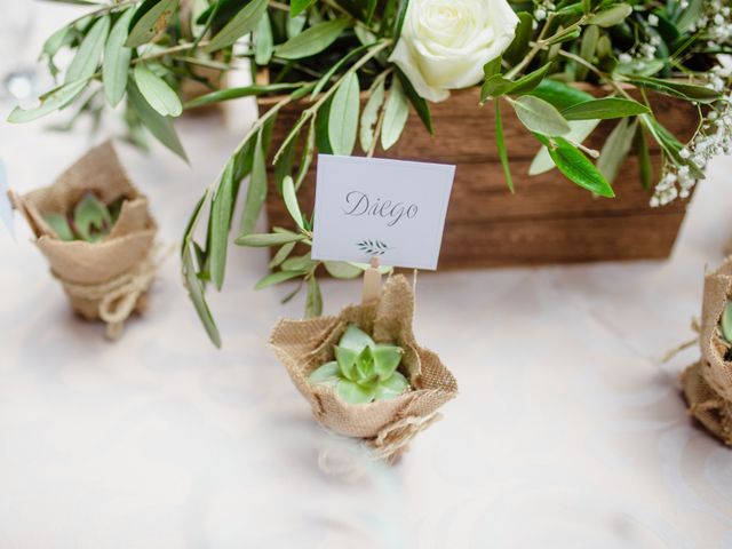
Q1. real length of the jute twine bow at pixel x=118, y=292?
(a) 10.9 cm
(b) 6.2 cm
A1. b

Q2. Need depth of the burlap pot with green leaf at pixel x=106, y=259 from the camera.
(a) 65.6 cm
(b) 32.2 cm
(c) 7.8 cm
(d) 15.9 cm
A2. a

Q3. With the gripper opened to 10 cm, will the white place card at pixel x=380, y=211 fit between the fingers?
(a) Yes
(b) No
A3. a

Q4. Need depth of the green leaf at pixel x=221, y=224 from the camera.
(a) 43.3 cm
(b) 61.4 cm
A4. b

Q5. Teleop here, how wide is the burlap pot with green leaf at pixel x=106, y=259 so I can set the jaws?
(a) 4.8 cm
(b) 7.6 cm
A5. b

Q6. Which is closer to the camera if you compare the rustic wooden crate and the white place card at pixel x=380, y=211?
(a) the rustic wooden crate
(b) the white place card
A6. b

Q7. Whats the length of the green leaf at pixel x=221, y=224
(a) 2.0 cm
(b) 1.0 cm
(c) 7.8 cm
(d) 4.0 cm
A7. c

